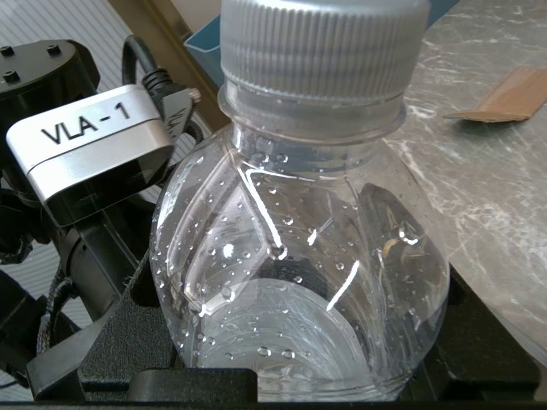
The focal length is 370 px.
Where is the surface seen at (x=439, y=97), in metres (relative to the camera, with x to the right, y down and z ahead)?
(0.195, -0.127, 0.443)

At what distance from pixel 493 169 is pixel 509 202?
4.1 cm

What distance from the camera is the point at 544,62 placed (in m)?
0.402

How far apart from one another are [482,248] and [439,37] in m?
0.337

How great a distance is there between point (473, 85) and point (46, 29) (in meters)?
0.619

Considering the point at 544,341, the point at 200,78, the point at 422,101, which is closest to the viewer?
the point at 544,341

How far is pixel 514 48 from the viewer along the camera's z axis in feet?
1.428

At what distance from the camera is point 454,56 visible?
1.558 ft

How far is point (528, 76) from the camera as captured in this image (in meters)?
0.400

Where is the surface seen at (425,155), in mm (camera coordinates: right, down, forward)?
(161, -53, 400)

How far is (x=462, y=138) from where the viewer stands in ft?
1.281

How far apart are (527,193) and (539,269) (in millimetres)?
73

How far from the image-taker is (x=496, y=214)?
0.324 meters

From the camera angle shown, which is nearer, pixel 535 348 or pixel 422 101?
pixel 535 348

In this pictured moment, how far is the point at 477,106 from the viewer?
40.9cm

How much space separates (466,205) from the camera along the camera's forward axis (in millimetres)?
342

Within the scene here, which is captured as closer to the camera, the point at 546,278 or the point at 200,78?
the point at 546,278

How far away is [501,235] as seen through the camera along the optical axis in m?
0.312

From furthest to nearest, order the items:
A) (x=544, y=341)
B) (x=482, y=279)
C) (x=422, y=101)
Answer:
(x=422, y=101), (x=482, y=279), (x=544, y=341)

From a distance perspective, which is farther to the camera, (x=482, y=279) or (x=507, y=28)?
(x=507, y=28)

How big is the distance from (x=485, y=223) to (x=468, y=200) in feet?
0.098

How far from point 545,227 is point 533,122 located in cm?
12.2

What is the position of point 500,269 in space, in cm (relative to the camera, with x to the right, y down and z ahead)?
(17.8, 5.0, 29.6)
